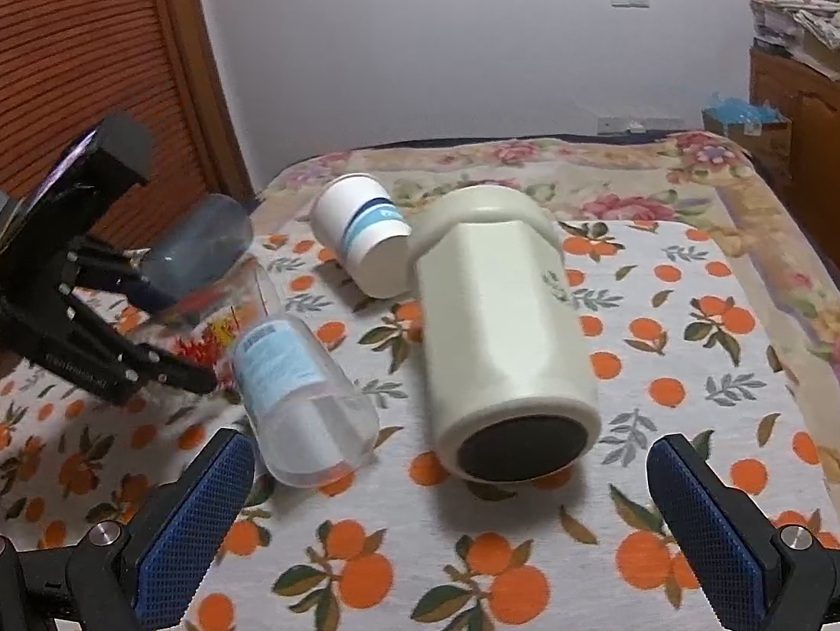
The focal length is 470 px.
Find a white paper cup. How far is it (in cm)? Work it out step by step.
Location: (359, 224)
Edge pixels: (340, 261), (398, 210)
Apparent size = sqrt((398 - 340)^2 + (261 - 210)^2) = 77 px
Actual size: about 5.4 cm
Depth = focal length * actual size / apparent size = 470 * 5.4 / 77 = 33.0 cm
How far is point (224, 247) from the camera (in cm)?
37.5
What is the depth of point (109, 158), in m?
0.160
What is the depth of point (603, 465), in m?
0.209
